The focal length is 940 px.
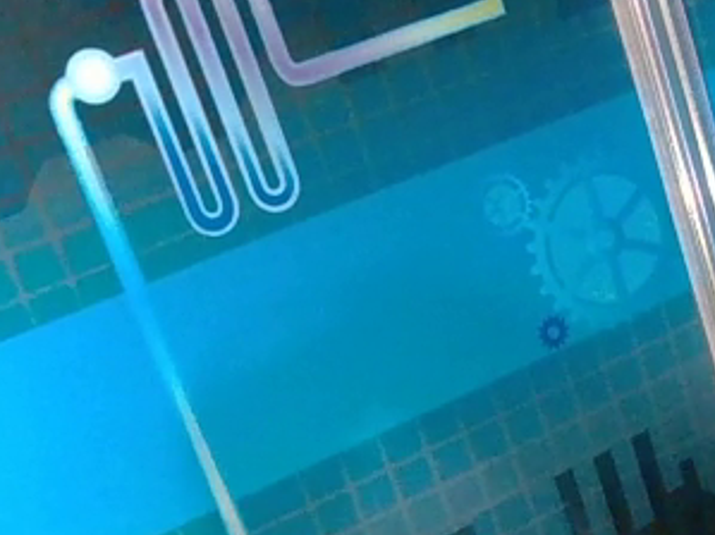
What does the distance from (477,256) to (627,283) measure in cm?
15.4

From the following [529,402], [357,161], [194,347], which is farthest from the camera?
[529,402]

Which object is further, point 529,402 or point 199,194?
point 529,402

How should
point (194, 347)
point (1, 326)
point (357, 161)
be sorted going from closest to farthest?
point (1, 326) < point (194, 347) < point (357, 161)

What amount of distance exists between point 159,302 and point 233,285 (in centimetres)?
6.0

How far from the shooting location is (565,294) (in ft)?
2.782

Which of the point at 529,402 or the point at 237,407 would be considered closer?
the point at 237,407

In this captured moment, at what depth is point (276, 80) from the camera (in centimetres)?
76.0

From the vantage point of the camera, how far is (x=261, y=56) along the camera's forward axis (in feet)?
2.484

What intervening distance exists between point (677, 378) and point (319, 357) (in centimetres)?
35.4

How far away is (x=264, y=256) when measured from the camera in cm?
75.5

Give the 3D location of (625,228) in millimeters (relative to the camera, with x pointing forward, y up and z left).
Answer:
(869, 33, -241)

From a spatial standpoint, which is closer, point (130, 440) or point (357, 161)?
point (130, 440)

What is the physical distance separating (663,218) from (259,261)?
38.2 centimetres

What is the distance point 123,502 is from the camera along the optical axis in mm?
714

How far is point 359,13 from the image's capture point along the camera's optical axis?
0.785 metres

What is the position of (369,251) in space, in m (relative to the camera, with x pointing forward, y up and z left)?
(0.786, 0.011, -0.009)

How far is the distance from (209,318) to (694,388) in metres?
0.469

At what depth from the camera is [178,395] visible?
0.730m

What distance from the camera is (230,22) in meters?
0.749

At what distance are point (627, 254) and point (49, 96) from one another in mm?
515

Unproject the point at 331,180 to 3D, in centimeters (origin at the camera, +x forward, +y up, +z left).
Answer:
(77.5, 6.9, 2.2)

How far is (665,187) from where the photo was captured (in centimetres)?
88.1
